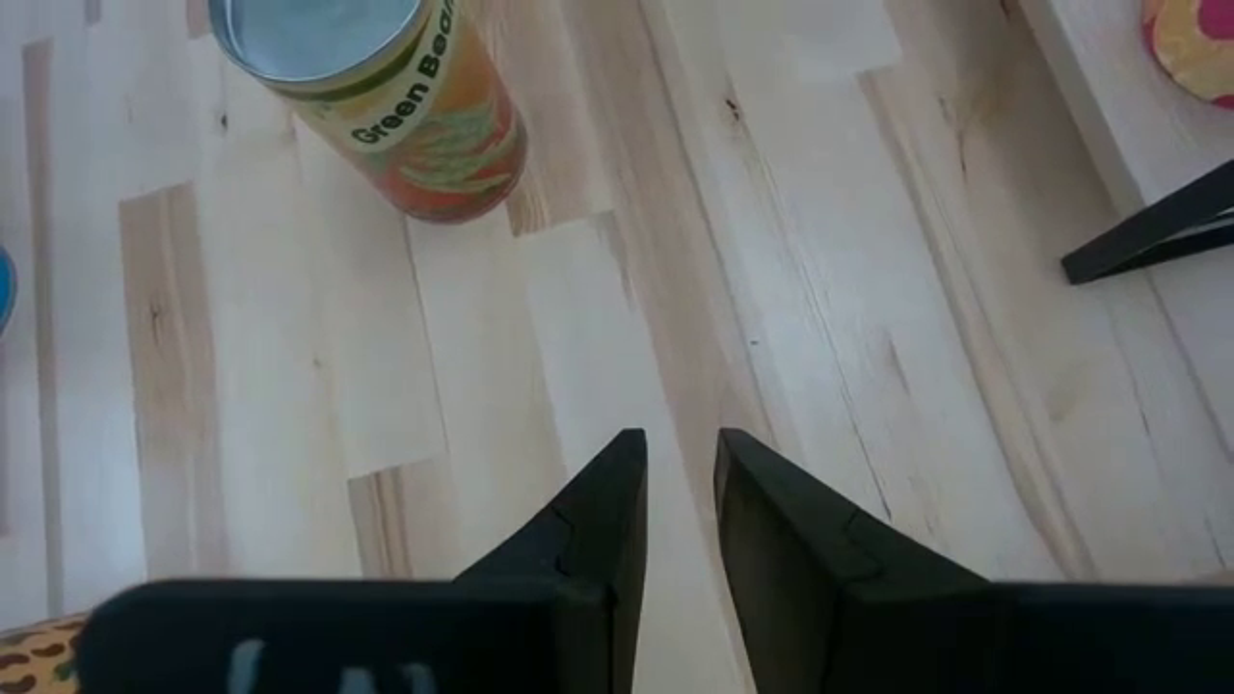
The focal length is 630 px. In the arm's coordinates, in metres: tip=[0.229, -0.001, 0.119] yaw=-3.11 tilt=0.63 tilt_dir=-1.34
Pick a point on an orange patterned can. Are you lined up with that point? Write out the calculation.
Orange patterned can: at (378, 68)
Where the gripper would land if lowered straight down: (702, 490)
Gap right in the picture: about -0.084 m
Gap up in the picture: about 0.110 m
Picture right, in the arm's axes = (cos(yaw), sin(yaw)) = (cos(-3.11), sin(-3.11)) = (-1.000, -0.032)
Picture up, in the arm's axes = (-sin(yaw), cos(yaw)) = (0.032, -1.000)
Move = gap right * picture right + gap up * picture up = -0.084 * (-1.000, -0.032) + 0.110 * (0.032, -1.000) = (0.088, -0.107) m
Target = tip + move = (0.229, -0.001) + (0.088, -0.107) = (0.317, -0.108) m
Distance to move = sqrt(0.088^2 + (-0.107)^2) = 0.139 m
Lined up (within 0.02 m)? 0.139 >= 0.02, so no
